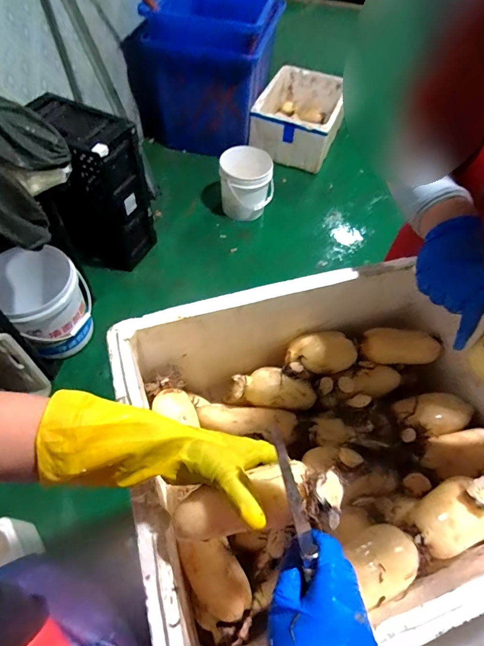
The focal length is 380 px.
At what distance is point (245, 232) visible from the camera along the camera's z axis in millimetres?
1763

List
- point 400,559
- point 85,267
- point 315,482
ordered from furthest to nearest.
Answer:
point 85,267 > point 400,559 > point 315,482

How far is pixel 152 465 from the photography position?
0.362 m

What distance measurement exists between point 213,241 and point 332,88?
1.137m

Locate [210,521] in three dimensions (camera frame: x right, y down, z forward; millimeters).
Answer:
(-30, 185, 354)

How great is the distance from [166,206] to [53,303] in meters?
0.860

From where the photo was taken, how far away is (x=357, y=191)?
6.743 ft

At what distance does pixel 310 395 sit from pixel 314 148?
62.51 inches

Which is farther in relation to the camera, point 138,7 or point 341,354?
point 138,7

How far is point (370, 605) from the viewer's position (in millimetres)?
422

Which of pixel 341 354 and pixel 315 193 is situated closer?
pixel 341 354

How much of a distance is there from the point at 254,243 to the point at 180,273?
369mm

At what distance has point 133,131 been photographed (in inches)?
49.97

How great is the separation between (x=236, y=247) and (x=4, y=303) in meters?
0.925

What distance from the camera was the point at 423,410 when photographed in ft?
1.992

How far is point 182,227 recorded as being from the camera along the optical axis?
1.762m

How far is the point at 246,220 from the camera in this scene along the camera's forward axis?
5.939 ft

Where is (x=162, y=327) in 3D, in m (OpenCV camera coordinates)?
(-0.112, 0.006, 0.532)

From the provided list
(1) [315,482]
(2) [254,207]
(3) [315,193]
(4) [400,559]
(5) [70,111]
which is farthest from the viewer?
(3) [315,193]

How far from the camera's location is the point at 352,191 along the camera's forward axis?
2.056m

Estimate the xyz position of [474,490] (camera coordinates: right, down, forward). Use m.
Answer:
(0.286, 0.206, 0.468)

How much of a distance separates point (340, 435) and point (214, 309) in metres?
0.280

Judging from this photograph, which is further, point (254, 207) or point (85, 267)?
point (254, 207)
